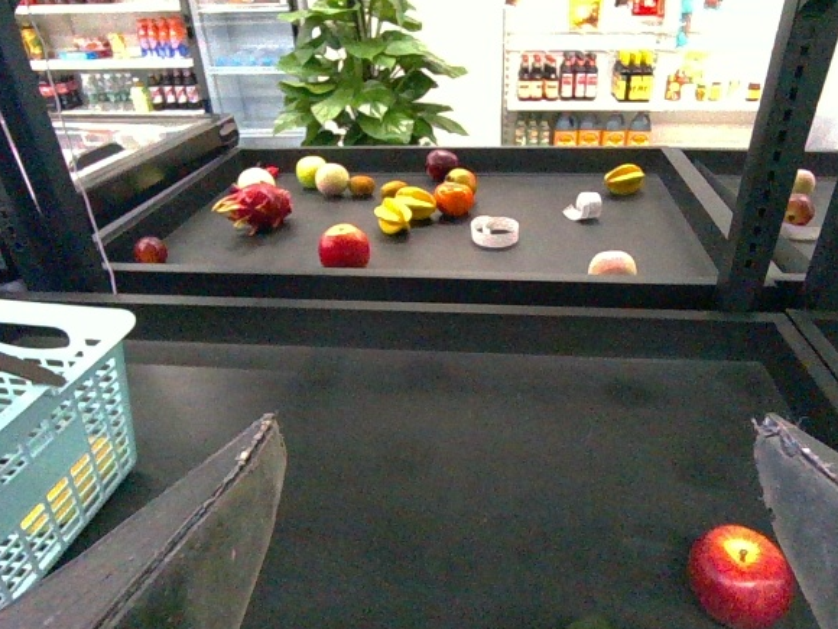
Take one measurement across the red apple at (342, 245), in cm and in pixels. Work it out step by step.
Actual span ≈ 9.2 cm
Opposite edges: (318, 245), (369, 245)
Span in pixels = 369 − 318 = 51 px
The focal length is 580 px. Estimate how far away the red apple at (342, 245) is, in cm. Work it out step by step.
Depth = focal length × actual span / span in pixels = 580 × 9.2 / 51 = 104.6 cm
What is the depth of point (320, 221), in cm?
129.0
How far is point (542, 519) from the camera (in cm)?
59.8
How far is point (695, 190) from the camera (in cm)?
121.7
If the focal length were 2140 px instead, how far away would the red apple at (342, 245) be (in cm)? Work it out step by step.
Depth = focal length × actual span / span in pixels = 2140 × 9.2 / 51 = 386.0 cm
